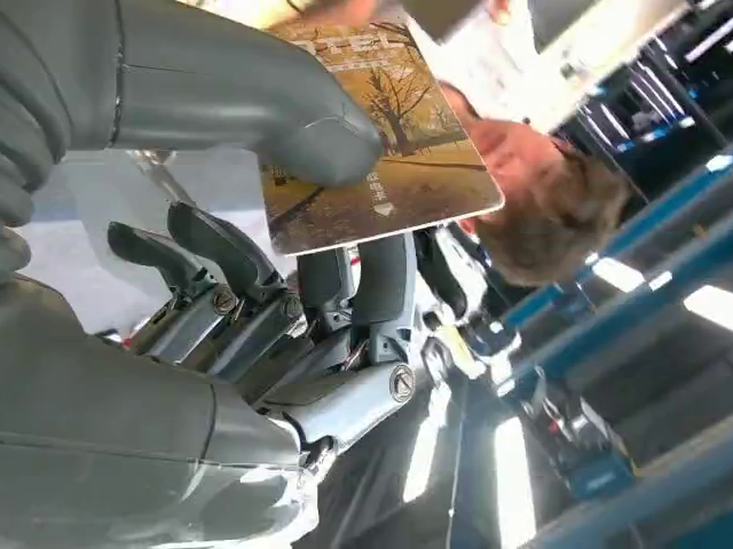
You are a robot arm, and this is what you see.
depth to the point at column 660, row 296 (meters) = 3.46
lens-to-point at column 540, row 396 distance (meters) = 2.15
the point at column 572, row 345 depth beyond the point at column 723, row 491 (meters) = 1.55
